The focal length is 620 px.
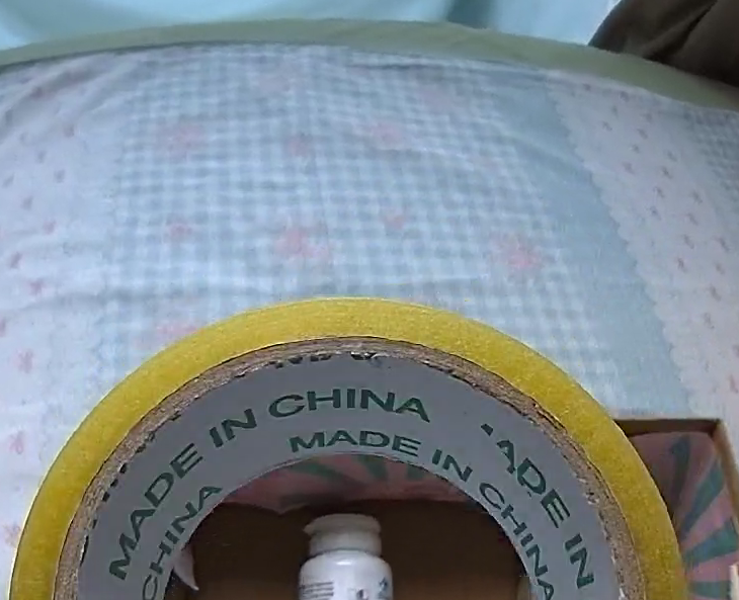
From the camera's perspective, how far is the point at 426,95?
596mm

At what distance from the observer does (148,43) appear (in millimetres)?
593

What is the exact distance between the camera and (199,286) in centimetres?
42.9

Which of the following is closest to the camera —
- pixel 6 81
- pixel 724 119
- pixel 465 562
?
pixel 465 562

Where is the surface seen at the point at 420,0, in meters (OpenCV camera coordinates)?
(0.080, -0.469, 0.887)

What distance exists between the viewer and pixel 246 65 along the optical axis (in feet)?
1.915

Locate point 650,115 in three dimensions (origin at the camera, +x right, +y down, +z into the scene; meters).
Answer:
(0.321, -0.223, 0.650)

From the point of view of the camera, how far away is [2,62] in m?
0.562

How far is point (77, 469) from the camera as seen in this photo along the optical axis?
8.1 centimetres

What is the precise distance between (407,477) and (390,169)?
0.287 m

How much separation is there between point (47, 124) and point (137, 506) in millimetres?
540

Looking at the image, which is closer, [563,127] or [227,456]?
[227,456]

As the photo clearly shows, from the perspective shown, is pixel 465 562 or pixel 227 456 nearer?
pixel 227 456

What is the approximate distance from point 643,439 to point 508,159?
0.320 metres

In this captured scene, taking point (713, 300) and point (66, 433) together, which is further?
point (713, 300)

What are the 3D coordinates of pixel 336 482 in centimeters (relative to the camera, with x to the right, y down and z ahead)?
(-1.7, 9.6, 32.1)

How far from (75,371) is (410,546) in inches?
9.56

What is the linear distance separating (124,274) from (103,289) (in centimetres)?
1.9

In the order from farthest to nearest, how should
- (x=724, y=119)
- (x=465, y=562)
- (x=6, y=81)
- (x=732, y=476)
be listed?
1. (x=724, y=119)
2. (x=6, y=81)
3. (x=465, y=562)
4. (x=732, y=476)

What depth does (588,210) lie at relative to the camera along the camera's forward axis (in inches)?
21.15

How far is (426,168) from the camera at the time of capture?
53.2 cm

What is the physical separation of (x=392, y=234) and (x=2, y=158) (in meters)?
0.355

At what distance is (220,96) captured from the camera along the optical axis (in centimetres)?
55.4
